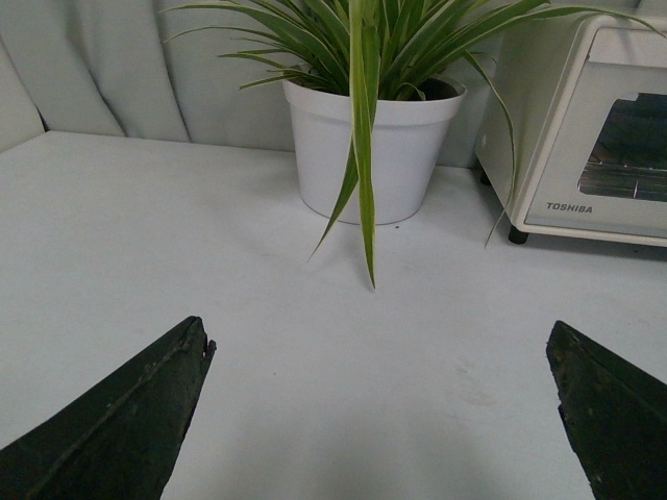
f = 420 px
What's the depth to the spot at pixel (522, 309)? Answer in a sentence.
From the lens, the spot at pixel (522, 309) is about 34.1 cm away.
Identify the one closer to the camera: the spot at pixel (371, 431) or the spot at pixel (552, 58). Answer in a sentence.
Measured from the camera, the closer of the spot at pixel (371, 431) and the spot at pixel (552, 58) is the spot at pixel (371, 431).
Guess how far the spot at pixel (389, 190) is from the lens. Answer in a sentence.
From the viewpoint of this photo, the spot at pixel (389, 190) is 41.2 cm away.
Compare the spot at pixel (41, 277) with the spot at pixel (77, 149): which one is closer to the camera? Answer in a sentence.
Between the spot at pixel (41, 277) and the spot at pixel (77, 149), the one that comes first in depth is the spot at pixel (41, 277).
Work out how far the spot at pixel (552, 58) is from the spot at pixel (454, 326). Answer in a sentence.
From the spot at pixel (552, 58) to the spot at pixel (454, 326) it is 23.3 cm.
Not the pixel distance, the real one: how far is the spot at pixel (522, 309) from the spot at pixel (389, 190)? Answer in a sentence.
In the real scene, the spot at pixel (522, 309) and the spot at pixel (389, 190) are separated by 16.5 cm, point to point.
Report the depth value at the spot at pixel (454, 326). Answer in a sentence.
The spot at pixel (454, 326) appears at a camera distance of 32.0 cm.
distance the spot at pixel (41, 277) and the spot at pixel (371, 431)
Answer in a sentence.
The real-world distance between the spot at pixel (41, 277) and the spot at pixel (371, 431) is approximately 29.7 cm.
